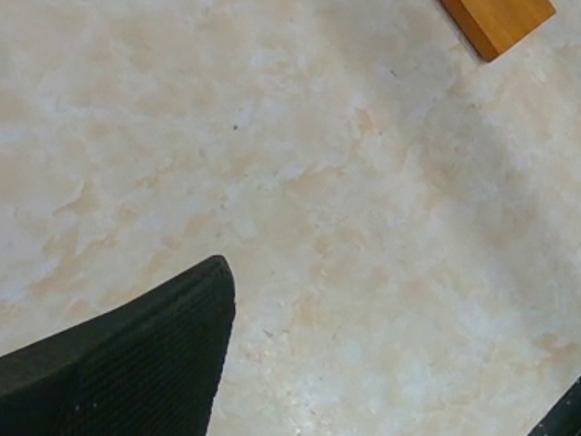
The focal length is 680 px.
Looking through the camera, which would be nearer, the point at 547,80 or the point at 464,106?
the point at 464,106

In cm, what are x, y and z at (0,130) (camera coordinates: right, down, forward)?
(-16.3, -5.2, 42.7)

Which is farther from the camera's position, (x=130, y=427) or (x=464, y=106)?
(x=464, y=106)

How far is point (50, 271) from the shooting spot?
0.416 metres

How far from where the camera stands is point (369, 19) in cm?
56.1

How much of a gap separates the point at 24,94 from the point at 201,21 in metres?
0.129

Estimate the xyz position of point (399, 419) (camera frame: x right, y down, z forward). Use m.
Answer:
(0.076, 0.140, 0.470)

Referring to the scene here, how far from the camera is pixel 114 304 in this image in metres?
0.424

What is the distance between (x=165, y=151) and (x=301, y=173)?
3.71 inches

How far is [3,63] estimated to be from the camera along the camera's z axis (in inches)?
17.25

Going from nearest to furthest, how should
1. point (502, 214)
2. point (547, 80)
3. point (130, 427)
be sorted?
point (130, 427) < point (502, 214) < point (547, 80)

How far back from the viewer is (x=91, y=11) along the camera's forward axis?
0.468 m

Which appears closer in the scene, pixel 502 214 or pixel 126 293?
pixel 126 293

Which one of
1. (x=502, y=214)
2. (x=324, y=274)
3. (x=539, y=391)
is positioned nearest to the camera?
(x=324, y=274)

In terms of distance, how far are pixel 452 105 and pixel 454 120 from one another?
15 millimetres

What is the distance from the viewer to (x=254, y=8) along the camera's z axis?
518 millimetres

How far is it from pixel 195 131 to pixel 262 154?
0.048 m

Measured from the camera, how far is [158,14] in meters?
0.486

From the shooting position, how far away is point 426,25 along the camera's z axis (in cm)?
58.5

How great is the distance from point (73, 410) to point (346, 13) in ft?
1.662

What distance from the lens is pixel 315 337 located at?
0.464 meters

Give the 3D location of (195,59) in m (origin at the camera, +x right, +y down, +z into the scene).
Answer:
(-0.064, -0.111, 0.488)

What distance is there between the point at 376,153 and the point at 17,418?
46.3 cm
